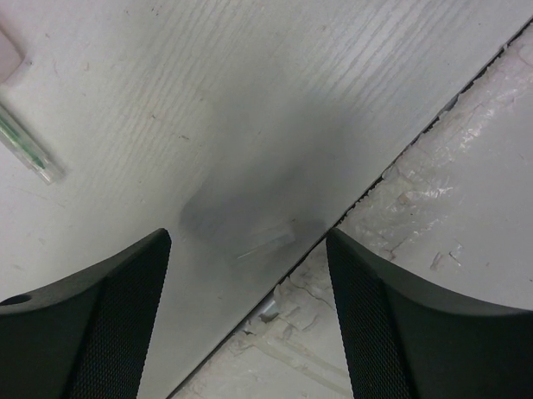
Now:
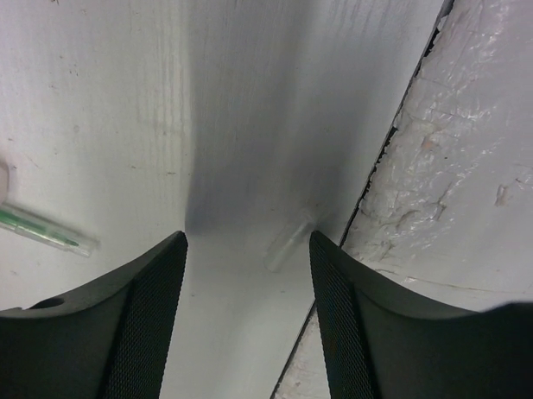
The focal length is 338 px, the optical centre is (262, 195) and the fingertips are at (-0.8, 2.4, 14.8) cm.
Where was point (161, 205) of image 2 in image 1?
[156, 164]
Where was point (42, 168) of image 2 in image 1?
[60, 77]
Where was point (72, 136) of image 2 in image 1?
[113, 61]
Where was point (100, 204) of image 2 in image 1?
[96, 136]
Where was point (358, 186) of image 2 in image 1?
[333, 216]
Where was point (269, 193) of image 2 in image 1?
[260, 193]
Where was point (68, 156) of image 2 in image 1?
[96, 78]
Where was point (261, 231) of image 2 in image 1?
[235, 227]
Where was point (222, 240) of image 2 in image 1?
[194, 222]
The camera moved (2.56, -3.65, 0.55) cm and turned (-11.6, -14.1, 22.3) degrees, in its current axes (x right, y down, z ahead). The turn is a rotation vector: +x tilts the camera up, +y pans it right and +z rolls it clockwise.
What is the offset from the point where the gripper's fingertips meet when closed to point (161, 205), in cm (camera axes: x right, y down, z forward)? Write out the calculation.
Match in image 1: (156, 164)
Lens distortion: small
With the camera's turn undone = (156, 164) rotated by (11.6, 14.1, -22.3) degrees = (222, 124)
Parallax in y = 124 - 205 = -81 px
Pixels from centre = 124 - 195 = -71 px
Depth = (focal length * move down - pixels from centre * move ahead) / parallax = (338 * (-3.65) - (-71) * 0.55) / (-81) = (-1233.7 - (-39.05)) / (-81) = -1194.65 / (-81) = 14.7 cm
Right of the camera = (x - centre x) * depth / focal length = (161 - 262) * 14.7 / 338 = -4.4 cm
Down from the camera = (y - centre y) * depth / focal length = (205 - 195) * 14.7 / 338 = 0.4 cm
Offset = (right, down, depth) - fingertips = (-4.4, 0.4, 14.7) - (-0.8, 2.4, 14.8) = (-3.6, -2.0, -0.1) cm
If I closed now, would that point be between the fingertips? maybe
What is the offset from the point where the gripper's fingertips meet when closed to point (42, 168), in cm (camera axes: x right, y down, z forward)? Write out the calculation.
Match in image 1: (60, 77)
Lens distortion: small
With the camera's turn undone = (60, 77) rotated by (11.6, 14.1, -22.3) degrees = (110, 84)
Parallax in y = 84 - 168 = -84 px
Pixels from centre = 84 - 195 = -111 px
Depth = (focal length * move down - pixels from centre * move ahead) / parallax = (338 * (-3.65) - (-111) * 0.55) / (-84) = (-1233.7 - (-61.05)) / (-84) = -1172.65 / (-84) = 14.0 cm
Right of the camera: about -9.3 cm
Down from the camera: about -1.1 cm
Offset = (right, down, depth) - fingertips = (-9.3, -1.1, 14.0) - (-0.8, 2.4, 14.8) = (-8.5, -3.5, -0.8) cm
If I closed now, would that point be between the fingertips? no
